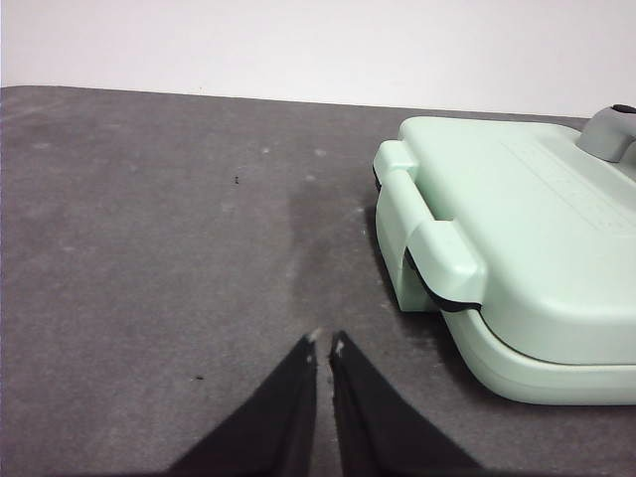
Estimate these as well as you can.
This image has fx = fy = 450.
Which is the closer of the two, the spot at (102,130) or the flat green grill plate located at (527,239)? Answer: flat green grill plate located at (527,239)
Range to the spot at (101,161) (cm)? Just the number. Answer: 45.9
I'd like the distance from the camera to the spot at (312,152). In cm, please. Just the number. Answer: 52.8
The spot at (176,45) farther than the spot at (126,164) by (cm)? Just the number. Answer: 17.8
